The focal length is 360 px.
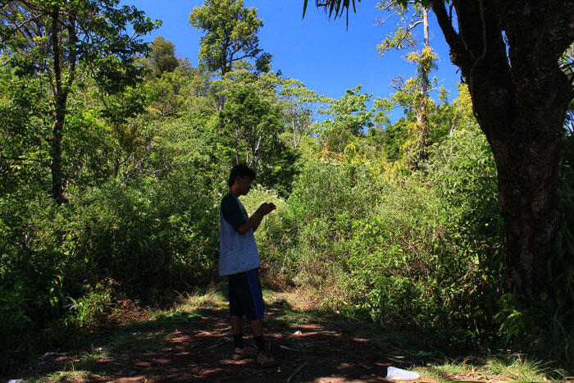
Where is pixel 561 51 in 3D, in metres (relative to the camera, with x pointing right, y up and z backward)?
(1.89, 0.97, -2.49)

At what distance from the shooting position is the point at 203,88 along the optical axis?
36.2 metres

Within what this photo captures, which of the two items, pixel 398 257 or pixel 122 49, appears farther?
pixel 122 49

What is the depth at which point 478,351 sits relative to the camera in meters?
4.10

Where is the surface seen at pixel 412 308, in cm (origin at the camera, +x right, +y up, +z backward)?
(172, -160, -495)

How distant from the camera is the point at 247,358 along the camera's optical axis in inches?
130

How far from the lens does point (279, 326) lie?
469 cm

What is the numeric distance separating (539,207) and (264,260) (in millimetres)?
6299

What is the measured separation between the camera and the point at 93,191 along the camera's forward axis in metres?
6.49

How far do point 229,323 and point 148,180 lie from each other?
14.0 ft

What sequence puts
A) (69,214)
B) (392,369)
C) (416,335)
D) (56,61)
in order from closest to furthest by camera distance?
(392,369)
(416,335)
(69,214)
(56,61)

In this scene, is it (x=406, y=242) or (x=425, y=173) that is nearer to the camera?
(x=406, y=242)

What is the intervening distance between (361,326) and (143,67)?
7.00m

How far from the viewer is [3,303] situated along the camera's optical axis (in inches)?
152

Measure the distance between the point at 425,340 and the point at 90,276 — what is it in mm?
4517

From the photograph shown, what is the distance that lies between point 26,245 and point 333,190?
5594mm

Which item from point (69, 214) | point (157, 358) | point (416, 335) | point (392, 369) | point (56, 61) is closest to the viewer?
point (392, 369)

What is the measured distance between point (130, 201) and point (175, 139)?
10.5 m

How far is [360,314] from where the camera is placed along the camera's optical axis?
5609 mm

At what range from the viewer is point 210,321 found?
16.4 feet

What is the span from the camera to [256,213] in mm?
3100

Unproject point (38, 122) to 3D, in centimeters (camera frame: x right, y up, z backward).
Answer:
(-557, 155, -813)

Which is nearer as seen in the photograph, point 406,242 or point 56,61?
point 406,242
